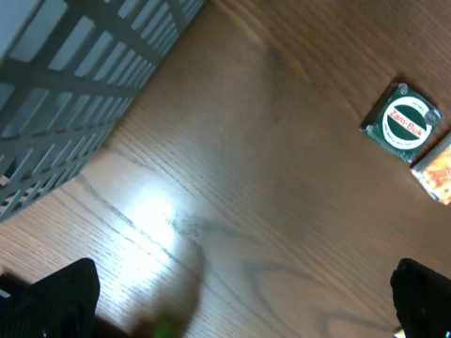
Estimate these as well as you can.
[request] Would the dark green box at (400, 123) go between two walls 13 cm apart? (Y/N)
[reply] Y
